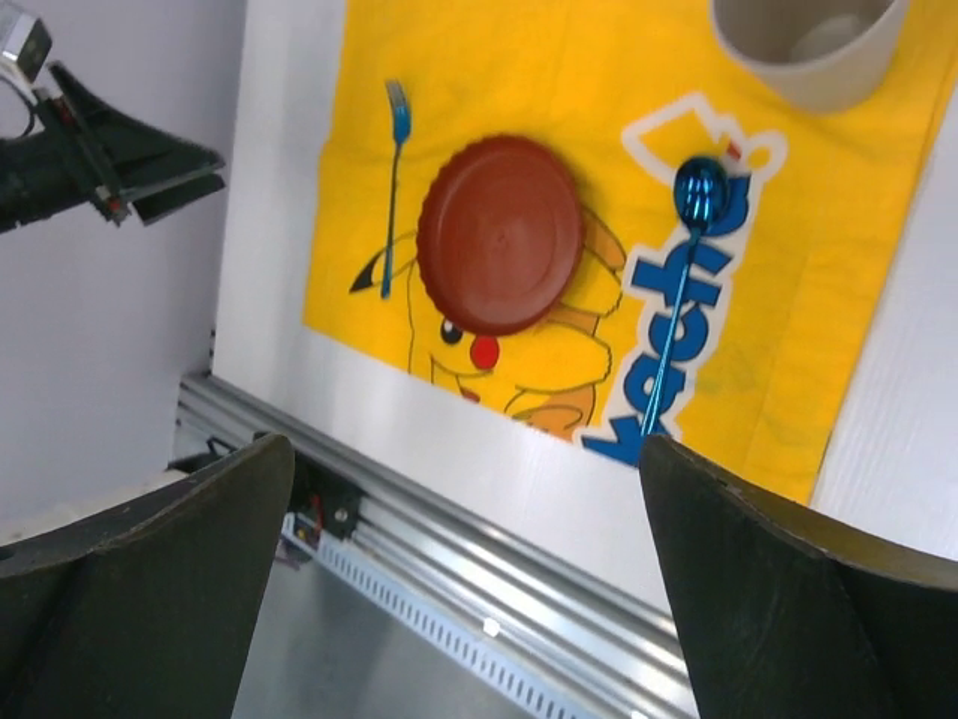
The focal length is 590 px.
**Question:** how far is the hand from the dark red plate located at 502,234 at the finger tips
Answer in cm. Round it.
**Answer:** 40 cm

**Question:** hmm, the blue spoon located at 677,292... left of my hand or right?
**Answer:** Right

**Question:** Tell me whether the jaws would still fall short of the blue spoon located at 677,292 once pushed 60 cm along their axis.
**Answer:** No

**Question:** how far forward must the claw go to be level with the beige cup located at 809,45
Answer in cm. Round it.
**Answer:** 32 cm

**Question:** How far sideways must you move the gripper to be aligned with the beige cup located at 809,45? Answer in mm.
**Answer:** 218 mm right

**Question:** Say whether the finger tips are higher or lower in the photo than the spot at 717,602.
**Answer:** Higher

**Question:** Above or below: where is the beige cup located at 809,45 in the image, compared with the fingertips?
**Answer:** Above

